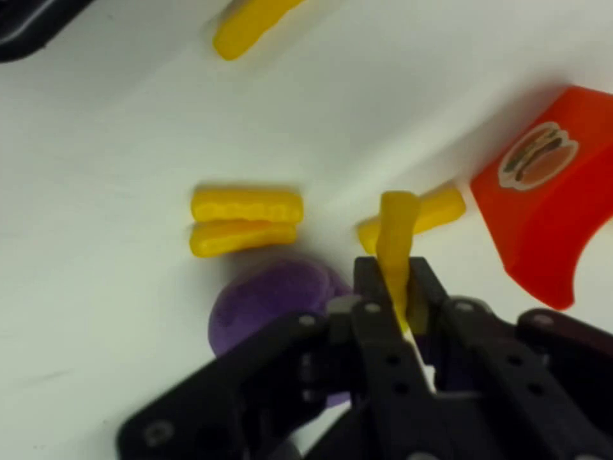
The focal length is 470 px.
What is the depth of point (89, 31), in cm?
18.4
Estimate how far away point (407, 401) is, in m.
0.085
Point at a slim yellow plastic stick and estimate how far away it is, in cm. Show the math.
Position in the image: (399, 202)
Edges: (377, 258), (408, 261)
Apparent size = sqrt((408 - 377)^2 + (261 - 258)^2) = 31 px
Real size ≈ 1.1 cm
Distance = focal length * real size / apparent size = 470 * 1.1 / 31 = 16.7 cm
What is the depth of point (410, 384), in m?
0.091
